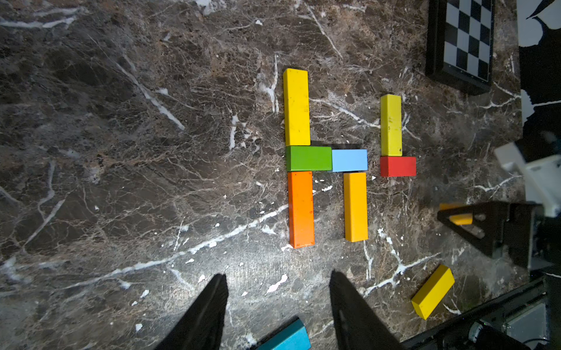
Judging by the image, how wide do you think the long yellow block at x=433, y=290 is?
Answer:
Approx. 0.037 m
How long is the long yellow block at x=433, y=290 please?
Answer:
Approx. 0.094 m
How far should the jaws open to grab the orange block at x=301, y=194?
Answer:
Approx. 0.032 m
